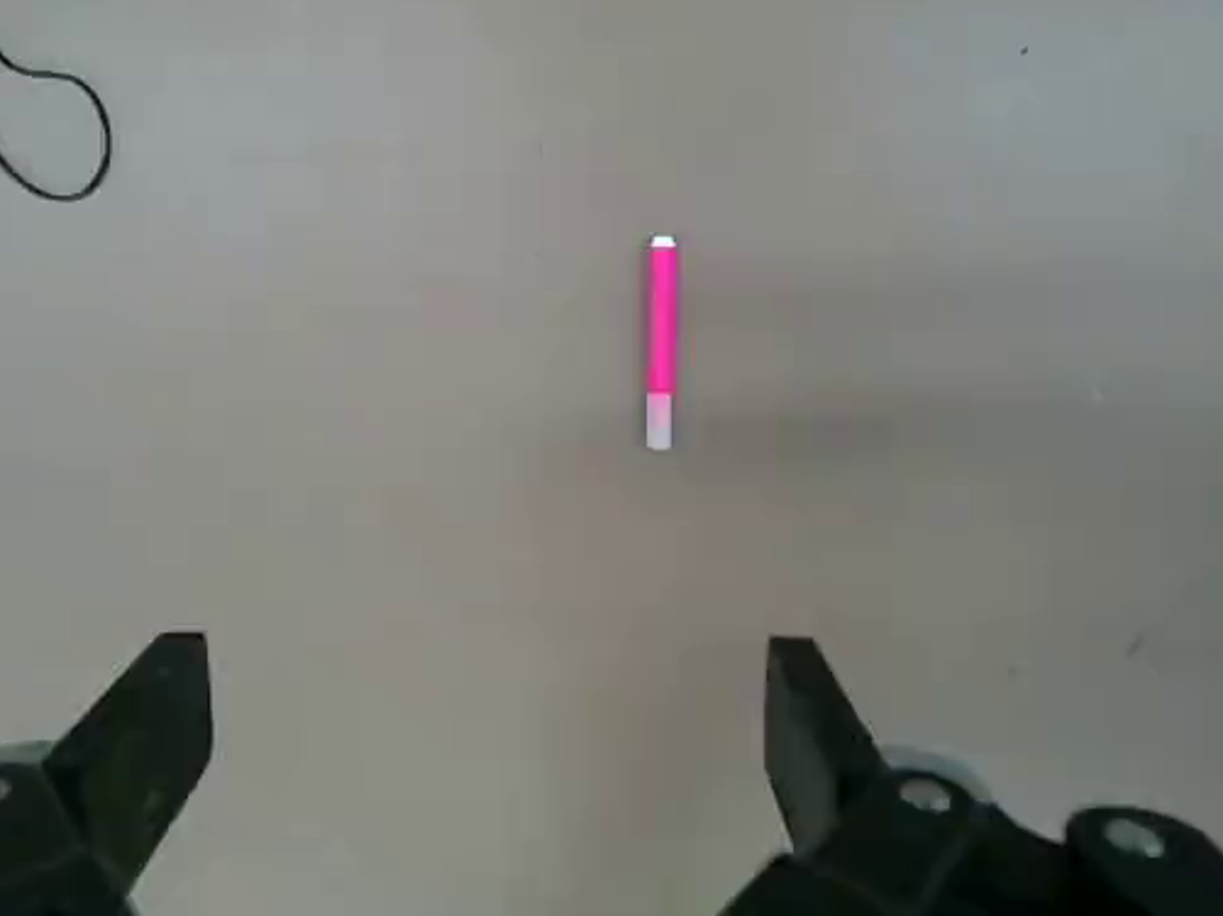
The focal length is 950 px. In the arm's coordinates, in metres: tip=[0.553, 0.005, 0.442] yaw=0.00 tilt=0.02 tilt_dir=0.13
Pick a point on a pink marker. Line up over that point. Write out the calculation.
Pink marker: at (660, 345)
Spot straight below the gripper: (531, 336)
Gap right in the image ≈ 0.080 m
Gap up in the image ≈ -0.005 m
Image right, in the arm's axes = (cos(yaw), sin(yaw)) = (cos(0.00), sin(0.00)) = (1.000, 0.000)
Image up, in the arm's axes = (-sin(yaw), cos(yaw)) = (0.000, 1.000)
Move = gap right × image right + gap up × image up = 0.080 × (1.000, 0.000) + (-0.005) × (0.000, 1.000) = (0.080, -0.005) m
Goal = tip + move = (0.553, 0.005) + (0.080, -0.005) = (0.633, 0.000) m
Distance to move = √(0.080² + (-0.005)²) = 0.080 m
Lined up before moving (within 0.02 m)? 0.080 ≥ 0.02, so no
